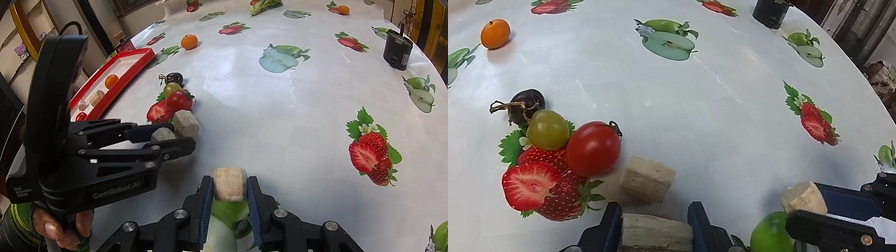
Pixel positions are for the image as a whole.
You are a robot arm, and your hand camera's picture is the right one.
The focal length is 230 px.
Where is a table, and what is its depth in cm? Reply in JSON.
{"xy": [721, 99], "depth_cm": 19.7}
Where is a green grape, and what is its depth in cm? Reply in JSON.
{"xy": [548, 129], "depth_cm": 12.9}
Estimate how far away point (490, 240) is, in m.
0.104
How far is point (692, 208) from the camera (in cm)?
11.3
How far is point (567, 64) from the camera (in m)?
0.190
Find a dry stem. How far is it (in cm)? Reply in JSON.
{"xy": [514, 104], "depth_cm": 12.7}
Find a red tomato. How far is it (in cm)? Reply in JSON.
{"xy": [594, 148], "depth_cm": 11.9}
